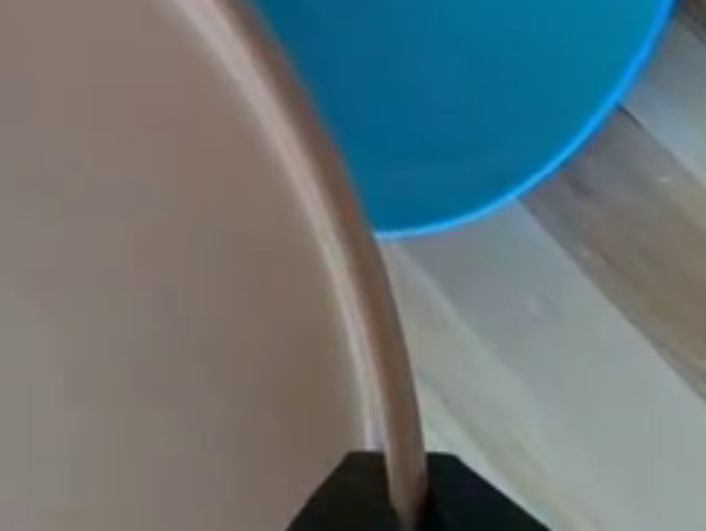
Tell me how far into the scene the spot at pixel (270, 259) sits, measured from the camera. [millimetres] 114 mm.
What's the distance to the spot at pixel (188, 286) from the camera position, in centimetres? About 12.0 cm.
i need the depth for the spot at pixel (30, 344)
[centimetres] The spot at pixel (30, 344) sits about 13.1 cm away.
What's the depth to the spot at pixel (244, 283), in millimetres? Its depth is about 116 mm.
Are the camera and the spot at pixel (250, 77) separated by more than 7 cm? yes
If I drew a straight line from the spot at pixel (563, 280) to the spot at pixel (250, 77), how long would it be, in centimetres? Straight line: 21.8 cm.
